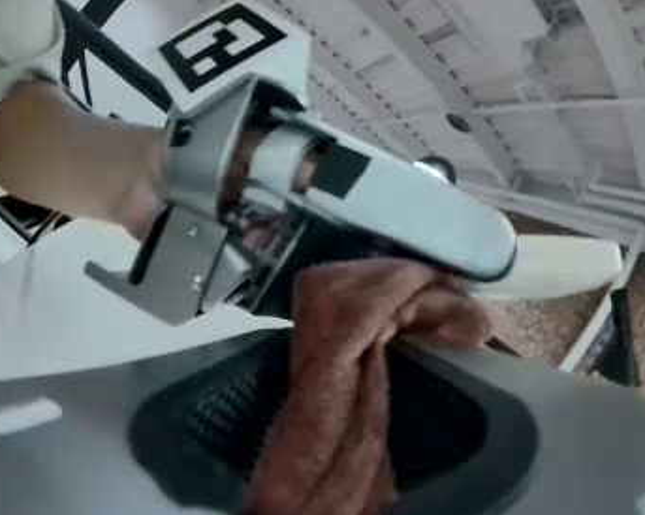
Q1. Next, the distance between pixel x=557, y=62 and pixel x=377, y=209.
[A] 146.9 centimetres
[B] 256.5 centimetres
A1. B

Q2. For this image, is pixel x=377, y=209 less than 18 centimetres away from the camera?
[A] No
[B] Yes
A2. B

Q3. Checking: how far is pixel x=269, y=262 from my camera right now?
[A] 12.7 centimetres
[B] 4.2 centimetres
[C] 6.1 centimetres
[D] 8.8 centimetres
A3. A

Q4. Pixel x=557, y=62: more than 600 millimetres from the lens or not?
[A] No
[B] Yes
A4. B

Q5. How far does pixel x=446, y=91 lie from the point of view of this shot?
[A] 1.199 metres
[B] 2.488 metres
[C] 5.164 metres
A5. B

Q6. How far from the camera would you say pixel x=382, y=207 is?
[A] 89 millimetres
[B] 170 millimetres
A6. A

